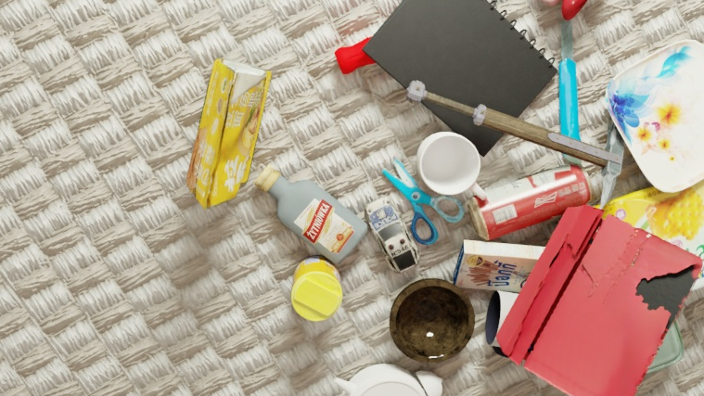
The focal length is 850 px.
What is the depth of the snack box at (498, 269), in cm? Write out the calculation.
Endpoints: (457, 261), (533, 268)
Actual size ≈ 10.9 cm
Size in pixels = √((533 - 457)² + (268 - 261)²) = 76 px
Distance from the camera = focal length · actual size / size in pixels = 850 · 10.9 / 76 = 121.9 cm
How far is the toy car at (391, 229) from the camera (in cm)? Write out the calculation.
Endpoints: (374, 200), (411, 267)
Actual size ≈ 10.8 cm
Size in pixels = √((411 - 374)² + (267 - 200)²) = 77 px
Distance from the camera = focal length · actual size / size in pixels = 850 · 10.8 / 77 = 119.2 cm
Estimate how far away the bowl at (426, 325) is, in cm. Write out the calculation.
Endpoints: (389, 320), (474, 320)
Actual size ≈ 12.2 cm
Size in pixels = 474 - 389 = 85 px
Distance from the camera = focal length · actual size / size in pixels = 850 · 12.2 / 85 = 122.0 cm
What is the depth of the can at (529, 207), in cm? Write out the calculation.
Endpoints: (471, 220), (588, 178)
Actual size ≈ 17.4 cm
Size in pixels = √((588 - 471)² + (220 - 178)²) = 124 px
Distance from the camera = focal length · actual size / size in pixels = 850 · 17.4 / 124 = 119.3 cm
